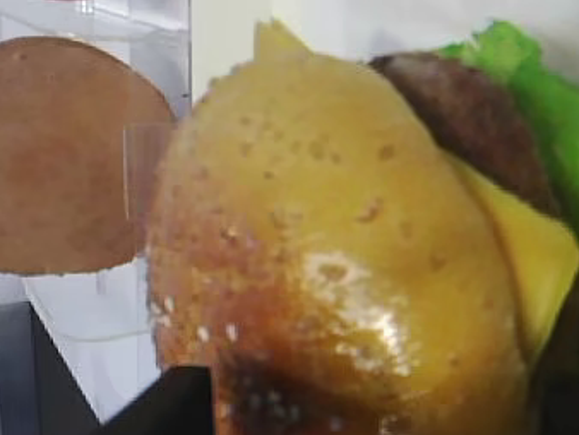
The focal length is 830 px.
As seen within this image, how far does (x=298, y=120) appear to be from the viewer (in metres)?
0.129

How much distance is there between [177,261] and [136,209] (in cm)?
20.7

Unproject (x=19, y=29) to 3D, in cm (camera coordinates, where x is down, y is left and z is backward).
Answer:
(-14.2, 20.2, -67.2)

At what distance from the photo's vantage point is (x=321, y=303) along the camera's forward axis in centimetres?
12.0

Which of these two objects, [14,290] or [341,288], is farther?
[14,290]

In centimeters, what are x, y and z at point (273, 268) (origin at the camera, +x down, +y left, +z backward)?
(0.8, 0.2, -12.6)

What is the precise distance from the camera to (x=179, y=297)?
0.491 feet

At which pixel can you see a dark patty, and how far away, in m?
(470, 113), 0.134 m

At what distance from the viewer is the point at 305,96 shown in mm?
132

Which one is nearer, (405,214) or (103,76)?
(405,214)

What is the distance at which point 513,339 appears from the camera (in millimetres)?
115

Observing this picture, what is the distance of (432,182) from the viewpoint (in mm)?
119

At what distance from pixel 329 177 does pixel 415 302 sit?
0.074 feet

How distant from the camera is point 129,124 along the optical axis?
34.3 cm

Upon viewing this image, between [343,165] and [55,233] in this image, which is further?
[55,233]

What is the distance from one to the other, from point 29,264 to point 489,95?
0.820 feet

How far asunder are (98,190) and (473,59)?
22.3 centimetres

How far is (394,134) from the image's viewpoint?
0.407ft
